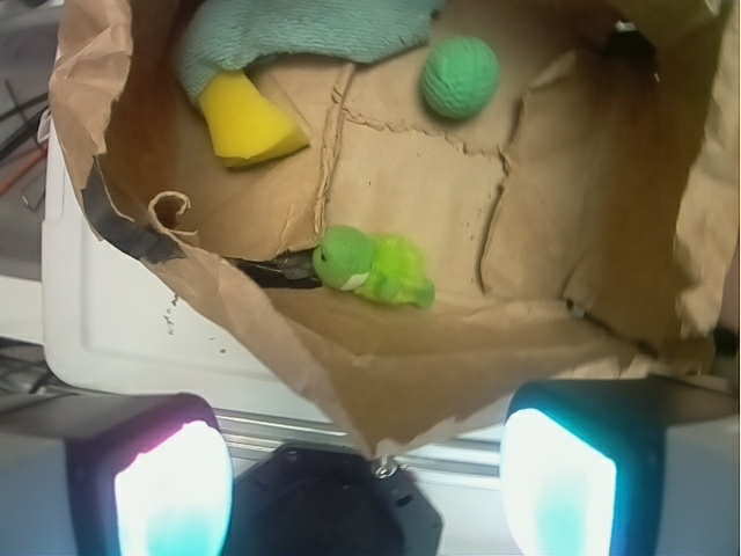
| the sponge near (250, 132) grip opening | 48 millimetres |
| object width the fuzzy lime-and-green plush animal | 36 millimetres |
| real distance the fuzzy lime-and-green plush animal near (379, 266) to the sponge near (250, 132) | 97 millimetres |
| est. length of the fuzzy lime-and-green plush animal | 64 millimetres |
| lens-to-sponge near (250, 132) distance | 195 millimetres |
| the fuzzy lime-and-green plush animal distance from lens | 205 millimetres |
